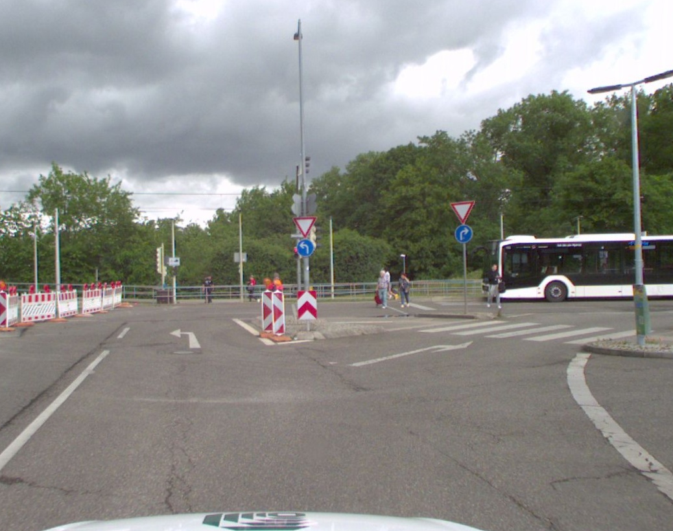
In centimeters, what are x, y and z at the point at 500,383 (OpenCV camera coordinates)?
(228, 169, 952)

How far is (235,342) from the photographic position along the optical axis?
15.1 metres

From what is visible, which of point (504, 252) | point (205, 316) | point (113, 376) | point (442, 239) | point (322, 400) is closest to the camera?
point (322, 400)

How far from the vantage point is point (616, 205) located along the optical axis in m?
56.1

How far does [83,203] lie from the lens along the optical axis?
47308 millimetres

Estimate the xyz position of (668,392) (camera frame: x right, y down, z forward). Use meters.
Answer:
(4.28, 1.67, 9.03)

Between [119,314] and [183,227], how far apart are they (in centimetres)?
3080

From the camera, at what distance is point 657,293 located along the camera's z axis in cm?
3031

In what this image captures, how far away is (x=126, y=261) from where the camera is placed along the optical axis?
157 ft

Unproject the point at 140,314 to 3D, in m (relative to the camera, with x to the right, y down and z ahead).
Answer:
(-8.50, 2.07, 25.99)

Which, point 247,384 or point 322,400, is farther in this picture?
point 247,384

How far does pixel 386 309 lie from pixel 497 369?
52.9ft

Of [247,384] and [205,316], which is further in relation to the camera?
[205,316]

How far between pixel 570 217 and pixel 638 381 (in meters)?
49.1

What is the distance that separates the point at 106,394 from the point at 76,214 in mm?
49821

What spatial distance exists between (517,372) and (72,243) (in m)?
45.7

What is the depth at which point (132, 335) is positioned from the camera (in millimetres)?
16554

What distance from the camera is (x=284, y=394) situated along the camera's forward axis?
8.35 meters

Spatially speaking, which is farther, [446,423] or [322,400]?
[322,400]

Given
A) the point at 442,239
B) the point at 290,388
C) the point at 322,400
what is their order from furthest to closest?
the point at 442,239 → the point at 290,388 → the point at 322,400

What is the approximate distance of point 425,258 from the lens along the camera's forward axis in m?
71.9

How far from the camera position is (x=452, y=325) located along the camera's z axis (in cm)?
1927

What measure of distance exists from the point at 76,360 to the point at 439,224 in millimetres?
66302
